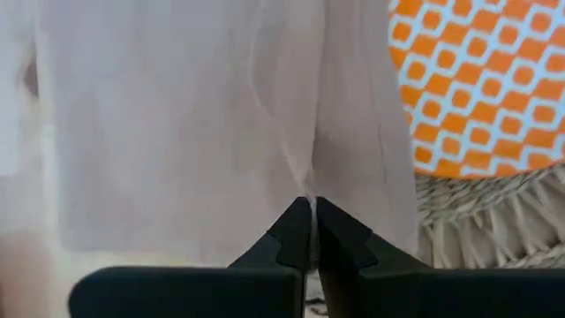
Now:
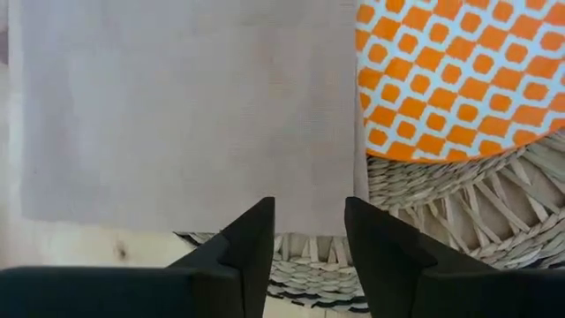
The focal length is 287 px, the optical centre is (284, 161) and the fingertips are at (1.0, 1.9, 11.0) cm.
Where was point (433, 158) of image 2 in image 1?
[481, 174]
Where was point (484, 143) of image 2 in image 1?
[532, 156]
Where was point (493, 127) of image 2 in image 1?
[538, 139]
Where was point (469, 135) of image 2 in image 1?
[515, 148]
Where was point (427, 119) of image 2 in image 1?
[471, 134]
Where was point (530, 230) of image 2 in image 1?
out of view
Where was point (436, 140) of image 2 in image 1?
[482, 155]
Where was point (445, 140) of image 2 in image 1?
[491, 155]
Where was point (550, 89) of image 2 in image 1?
out of view
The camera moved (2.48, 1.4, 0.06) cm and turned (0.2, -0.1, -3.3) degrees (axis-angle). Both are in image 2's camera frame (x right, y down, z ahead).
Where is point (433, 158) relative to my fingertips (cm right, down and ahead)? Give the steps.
In image 1: (481, 174)
Lens distortion: small
Without the rotation = (481, 174) rotated by (-0.2, 0.1, 3.3) degrees = (481, 186)
Disparity in x = 481 − 433 = 48 px
Pixels from centre = 481 − 284 = 197 px
Depth = (focal length × move right − pixels from centre × move ahead) ÷ disparity = (287 × 2.48 − 197 × 0.06) ÷ 48 = (711.76 − 11.82) ÷ 48 = 699.94 ÷ 48 = 14.6 cm
Right of the camera = (x − centre x) × depth ÷ focal length = (433 − 284) × 14.6 ÷ 287 = 7.6 cm
Down from the camera = (y − centre y) × depth ÷ focal length = (158 − 161) × 14.6 ÷ 287 = -0.2 cm
Offset = (right, down, depth) − fingertips = (7.6, -0.2, 14.6) − (1.0, 1.9, 11.0) = (6.6, -2.1, 3.6) cm
Would the fingertips close on that exact spot? no
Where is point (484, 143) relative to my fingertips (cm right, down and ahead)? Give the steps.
In image 1: (532, 156)
Lens distortion: small
Without the rotation = (532, 156) rotated by (-0.2, 0.1, 3.3) degrees = (533, 171)
Disparity in x = 533 − 484 = 49 px
Pixels from centre = 533 − 284 = 249 px
Depth = (focal length × move right − pixels from centre × move ahead) ÷ disparity = (287 × 2.48 − 249 × 0.06) ÷ 49 = (711.76 − 14.94) ÷ 49 = 696.82 ÷ 49 = 14.2 cm
Right of the camera = (x − centre x) × depth ÷ focal length = (484 − 284) × 14.2 ÷ 287 = 9.9 cm
Down from the camera = (y − centre y) × depth ÷ focal length = (143 − 161) × 14.2 ÷ 287 = -0.9 cm
Offset = (right, down, depth) − fingertips = (9.9, -0.9, 14.2) − (1.0, 1.9, 11.0) = (8.9, -2.8, 3.2) cm
Would the fingertips close on that exact spot? no
